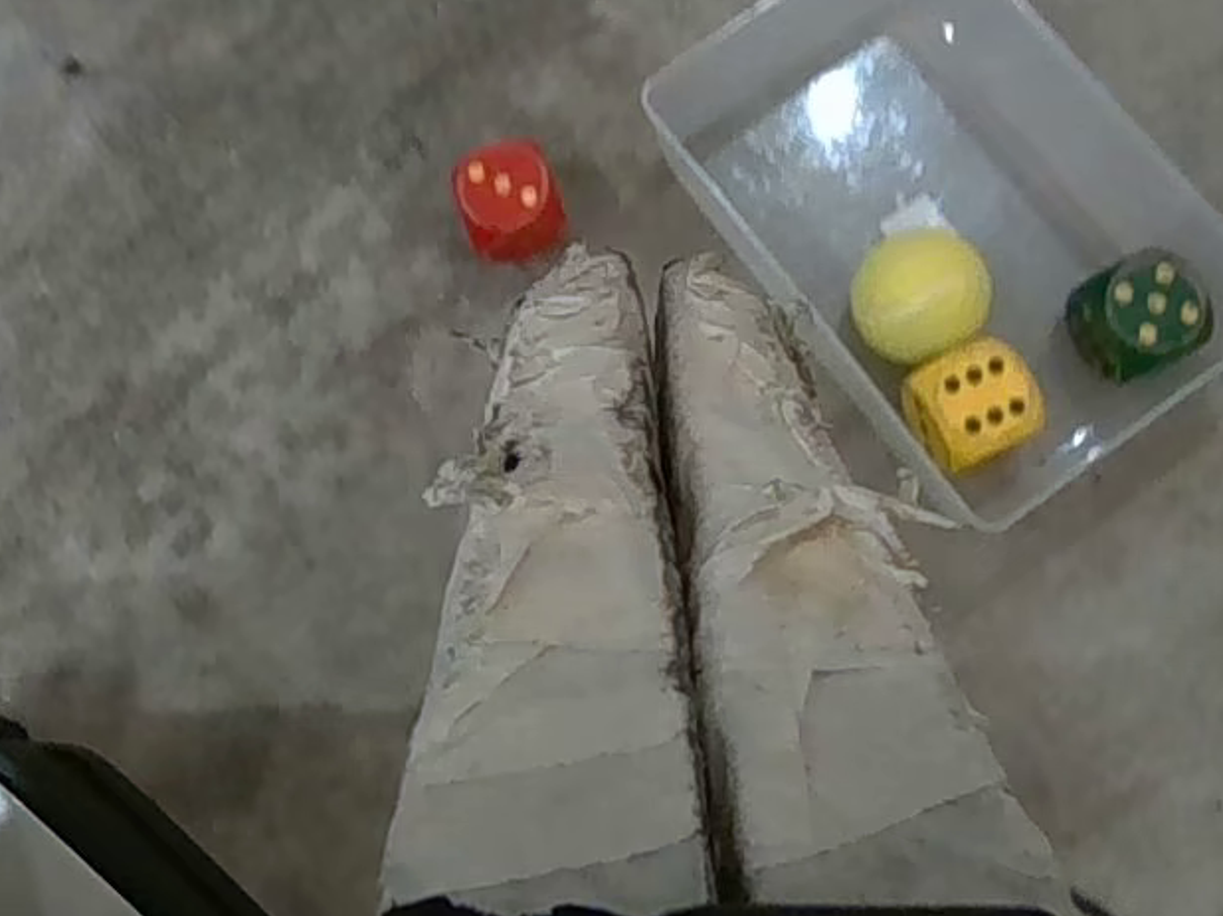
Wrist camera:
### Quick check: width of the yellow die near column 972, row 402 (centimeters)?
~6 centimeters

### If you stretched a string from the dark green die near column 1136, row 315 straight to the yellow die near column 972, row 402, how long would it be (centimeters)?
~9 centimeters

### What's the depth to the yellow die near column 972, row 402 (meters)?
~0.58 meters

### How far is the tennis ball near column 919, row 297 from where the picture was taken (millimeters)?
~587 millimeters

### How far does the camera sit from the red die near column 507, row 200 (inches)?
~25 inches

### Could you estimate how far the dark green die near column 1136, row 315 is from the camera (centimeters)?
~58 centimeters

